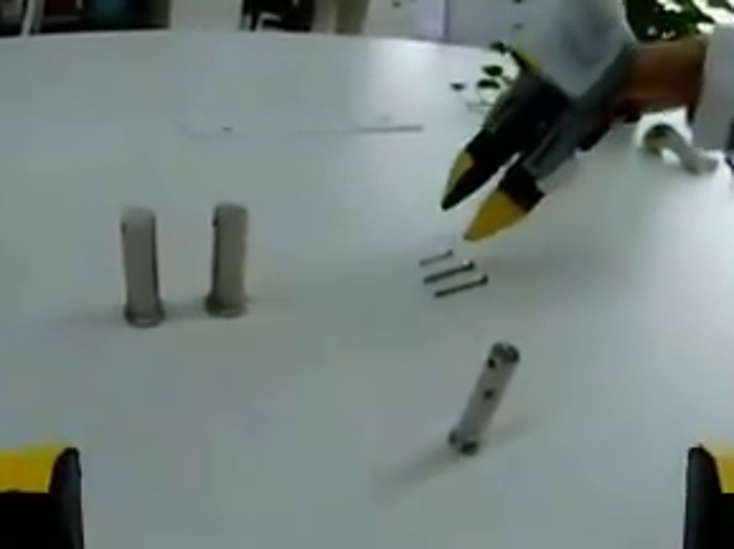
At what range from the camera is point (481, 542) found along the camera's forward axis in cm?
21.5

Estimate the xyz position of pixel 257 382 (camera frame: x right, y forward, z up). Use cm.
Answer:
(-5.7, 27.4, -5.7)

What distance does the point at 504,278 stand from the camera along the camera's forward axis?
0.404 metres

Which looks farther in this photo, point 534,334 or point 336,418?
point 534,334

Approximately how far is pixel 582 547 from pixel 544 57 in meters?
0.272

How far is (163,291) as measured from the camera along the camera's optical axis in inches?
12.56

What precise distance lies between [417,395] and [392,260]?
134 millimetres

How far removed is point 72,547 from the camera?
7.5cm

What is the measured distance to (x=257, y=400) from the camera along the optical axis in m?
0.265

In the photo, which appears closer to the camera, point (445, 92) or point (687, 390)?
point (687, 390)

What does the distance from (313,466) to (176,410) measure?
7.2cm

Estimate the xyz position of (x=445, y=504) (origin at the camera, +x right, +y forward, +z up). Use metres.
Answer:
(0.035, 0.230, -0.106)

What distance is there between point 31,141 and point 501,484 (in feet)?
1.665

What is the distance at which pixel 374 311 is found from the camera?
0.344m

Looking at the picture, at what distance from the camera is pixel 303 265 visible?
37.1 cm

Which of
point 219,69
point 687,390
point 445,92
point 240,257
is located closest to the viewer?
point 240,257

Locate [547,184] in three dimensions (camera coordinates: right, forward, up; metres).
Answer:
(0.125, 0.355, 0.061)

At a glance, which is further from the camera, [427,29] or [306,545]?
[427,29]

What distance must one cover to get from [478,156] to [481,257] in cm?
8.2

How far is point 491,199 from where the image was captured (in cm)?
37.5

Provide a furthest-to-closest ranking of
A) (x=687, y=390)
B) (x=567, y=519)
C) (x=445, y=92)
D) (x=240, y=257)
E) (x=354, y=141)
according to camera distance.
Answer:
(x=445, y=92), (x=354, y=141), (x=687, y=390), (x=240, y=257), (x=567, y=519)

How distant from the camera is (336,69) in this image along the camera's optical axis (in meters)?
0.870

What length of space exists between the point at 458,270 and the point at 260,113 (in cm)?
35.3
